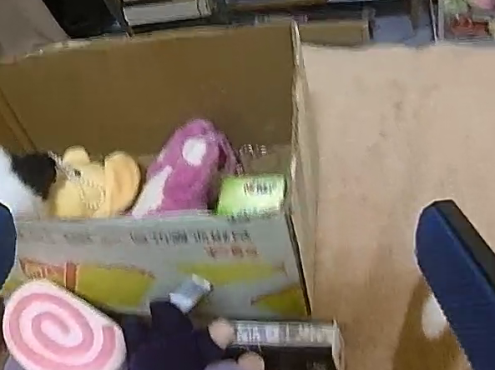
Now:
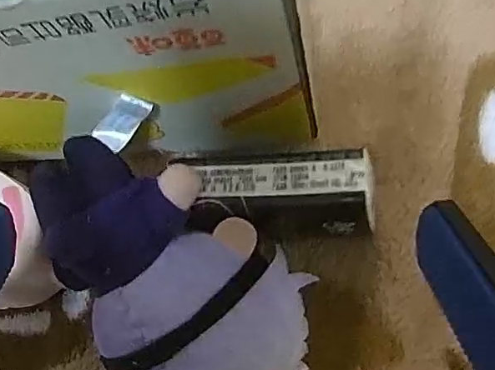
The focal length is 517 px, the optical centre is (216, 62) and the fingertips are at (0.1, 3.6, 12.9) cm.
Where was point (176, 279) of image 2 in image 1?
out of view
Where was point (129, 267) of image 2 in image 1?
out of view
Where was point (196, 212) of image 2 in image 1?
[229, 350]
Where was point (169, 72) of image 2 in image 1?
[221, 268]
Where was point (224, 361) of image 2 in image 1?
out of view
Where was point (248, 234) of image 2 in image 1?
[259, 364]
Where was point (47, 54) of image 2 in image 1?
[145, 249]
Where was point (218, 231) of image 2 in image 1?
[241, 359]
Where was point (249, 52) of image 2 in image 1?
[271, 262]
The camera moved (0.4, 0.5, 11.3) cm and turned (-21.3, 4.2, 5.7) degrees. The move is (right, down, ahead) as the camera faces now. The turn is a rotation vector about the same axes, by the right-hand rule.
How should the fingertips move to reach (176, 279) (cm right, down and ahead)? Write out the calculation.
Match in image 1: out of view, so can't triangulate
Depth ≈ 14.0 cm
Right of the camera ≈ -1.2 cm
Down from the camera ≈ 6.3 cm
Offset = (right, down, depth) - fingertips = (-1.2, 6.3, 14.0) - (0.1, 3.6, 12.9) = (-1.3, 2.7, 1.1) cm
Between the fingers? no
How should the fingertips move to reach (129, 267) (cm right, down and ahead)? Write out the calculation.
Match in image 1: out of view, so can't triangulate
Depth ≈ 14.5 cm
Right of the camera ≈ -2.6 cm
Down from the camera ≈ 6.2 cm
Offset = (right, down, depth) - fingertips = (-2.6, 6.2, 14.5) - (0.1, 3.6, 12.9) = (-2.7, 2.6, 1.6) cm
Between the fingers? no
